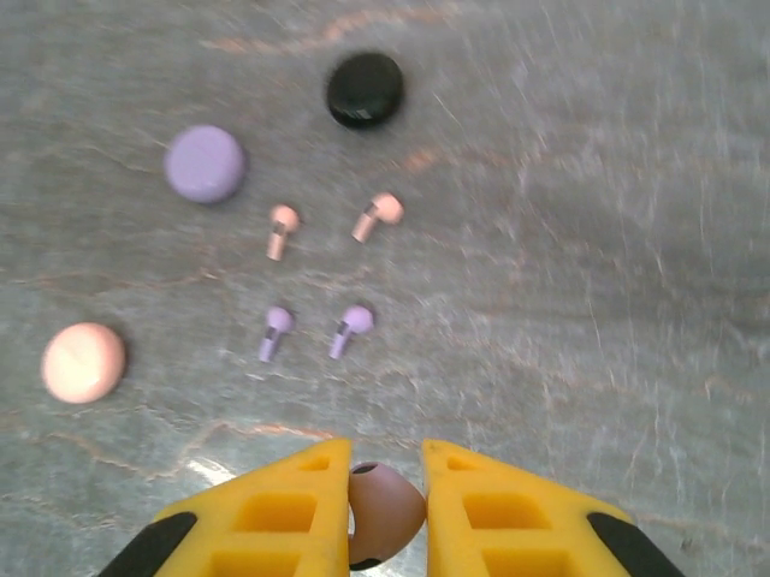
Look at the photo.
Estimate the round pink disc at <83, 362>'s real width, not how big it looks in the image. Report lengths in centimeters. Roughly 5.0 cm.
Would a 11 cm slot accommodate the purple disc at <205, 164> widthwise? Yes.
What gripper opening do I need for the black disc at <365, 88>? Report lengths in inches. Roughly 1.8 in.
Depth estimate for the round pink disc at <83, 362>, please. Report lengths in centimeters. Roughly 28.2 cm.
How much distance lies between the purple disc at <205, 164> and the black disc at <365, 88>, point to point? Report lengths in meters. Roughly 0.108 m.
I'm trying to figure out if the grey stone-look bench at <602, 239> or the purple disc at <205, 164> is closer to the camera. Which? The grey stone-look bench.
